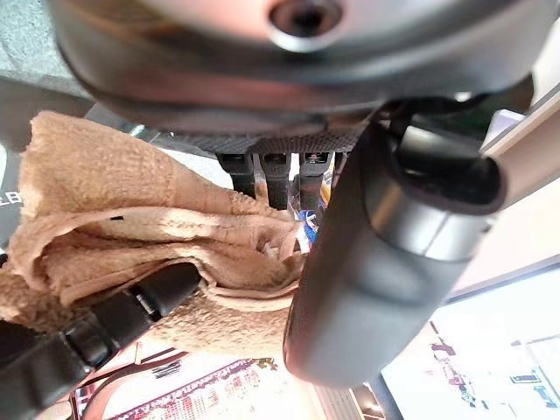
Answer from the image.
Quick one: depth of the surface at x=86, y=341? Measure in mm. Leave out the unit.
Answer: 103
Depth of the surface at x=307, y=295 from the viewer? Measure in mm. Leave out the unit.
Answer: 81
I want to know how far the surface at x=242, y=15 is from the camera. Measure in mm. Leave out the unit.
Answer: 39
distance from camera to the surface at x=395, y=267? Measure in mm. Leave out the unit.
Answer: 60
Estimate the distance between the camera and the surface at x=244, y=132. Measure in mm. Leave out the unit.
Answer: 62
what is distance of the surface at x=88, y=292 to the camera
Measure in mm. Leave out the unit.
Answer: 119
